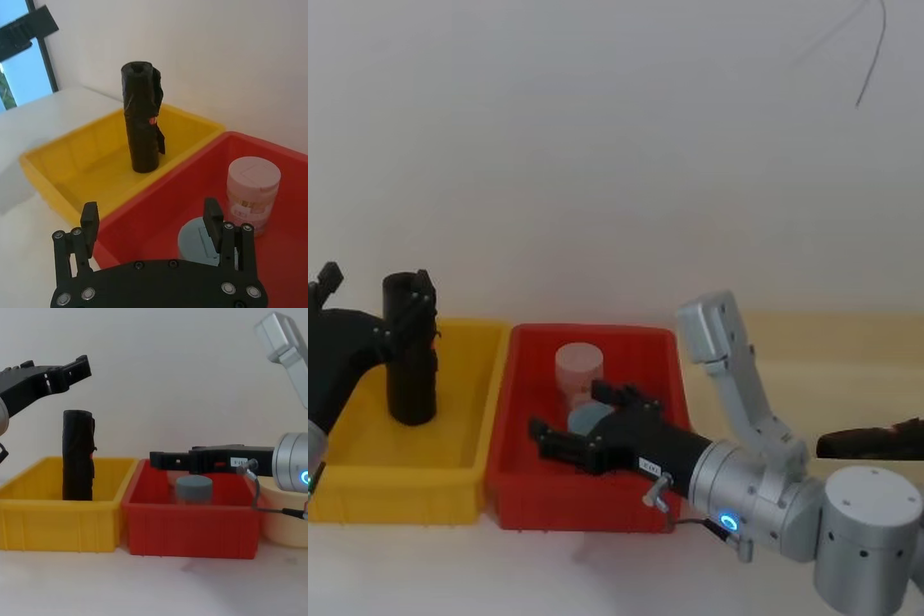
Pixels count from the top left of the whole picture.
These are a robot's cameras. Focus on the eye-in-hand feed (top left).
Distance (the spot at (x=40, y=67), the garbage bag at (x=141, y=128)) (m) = 0.692
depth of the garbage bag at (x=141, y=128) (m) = 0.339
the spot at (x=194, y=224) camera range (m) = 0.205
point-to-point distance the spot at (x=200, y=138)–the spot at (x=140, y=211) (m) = 0.167
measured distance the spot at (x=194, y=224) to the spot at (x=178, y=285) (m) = 0.104
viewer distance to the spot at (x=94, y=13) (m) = 0.538
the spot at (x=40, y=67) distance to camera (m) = 0.854
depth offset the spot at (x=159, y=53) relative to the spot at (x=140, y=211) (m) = 0.209
